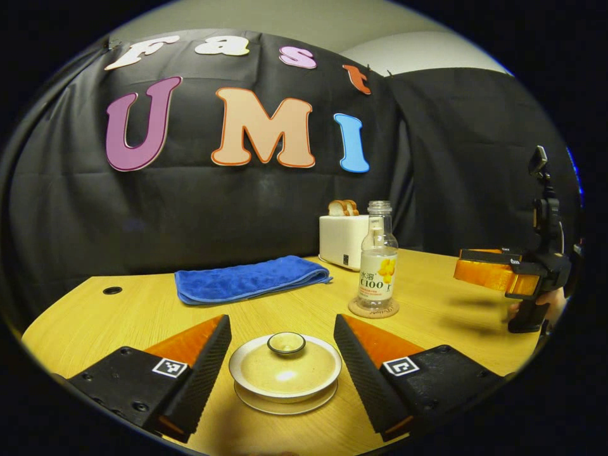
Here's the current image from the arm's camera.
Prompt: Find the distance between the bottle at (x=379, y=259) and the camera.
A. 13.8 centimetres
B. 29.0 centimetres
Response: B.

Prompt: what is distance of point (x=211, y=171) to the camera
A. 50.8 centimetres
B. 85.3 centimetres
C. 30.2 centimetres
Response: A.

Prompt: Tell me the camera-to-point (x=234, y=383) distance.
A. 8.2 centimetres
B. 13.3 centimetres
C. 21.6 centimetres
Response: B.

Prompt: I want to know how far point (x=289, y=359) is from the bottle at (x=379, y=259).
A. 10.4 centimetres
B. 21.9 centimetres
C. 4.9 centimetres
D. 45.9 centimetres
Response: B.

